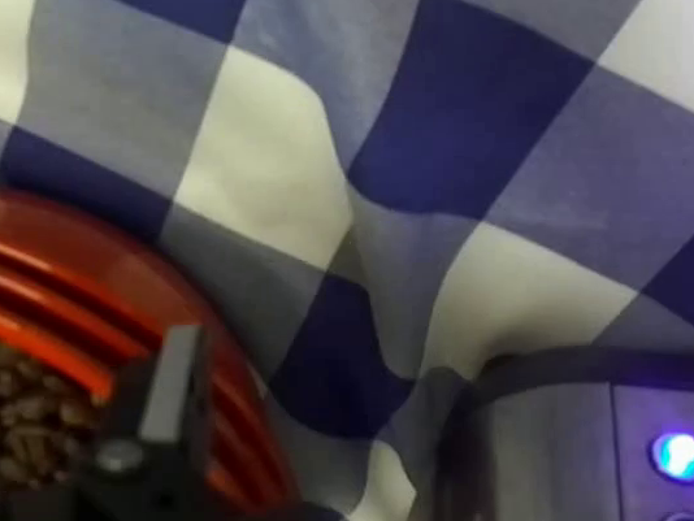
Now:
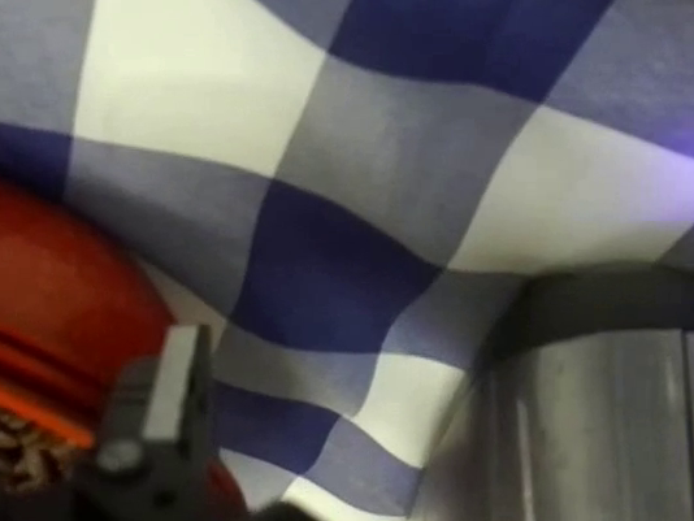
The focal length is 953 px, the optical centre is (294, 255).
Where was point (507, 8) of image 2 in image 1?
[468, 143]
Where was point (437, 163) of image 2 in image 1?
[411, 264]
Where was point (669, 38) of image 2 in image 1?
[584, 174]
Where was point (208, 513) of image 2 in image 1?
on the gripper
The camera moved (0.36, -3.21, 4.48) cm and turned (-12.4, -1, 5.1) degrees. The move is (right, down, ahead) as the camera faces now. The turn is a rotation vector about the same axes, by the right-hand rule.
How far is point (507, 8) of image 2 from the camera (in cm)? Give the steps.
Match in image 1: (468, 143)
Lens distortion: small
Without the rotation = (468, 143) rotated by (12.4, 1, -5.1) degrees = (474, -93)
Disparity in y = -93 - 8 = -101 px
Pixels from centre = -93 - 255 = -348 px
Depth = (focal length * move down - pixels from centre * move ahead) / disparity = (953 * (-3.21) - (-348) * 4.48) / (-101) = (-3059.13 - (-1559.04)) / (-101) = -1500.09 / (-101) = 14.9 cm
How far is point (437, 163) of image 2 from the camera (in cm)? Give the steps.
Match in image 1: (411, 264)
Lens distortion: small
Without the rotation = (411, 264) rotated by (12.4, 1, -5.1) degrees = (422, 43)
Disparity in y = 43 - 163 = -120 px
Pixels from centre = 43 - 255 = -212 px
Depth = (focal length * move down - pixels from centre * move ahead) / disparity = (953 * (-3.21) - (-212) * 4.48) / (-120) = (-3059.13 - (-949.76)) / (-120) = -2109.37 / (-120) = 17.6 cm
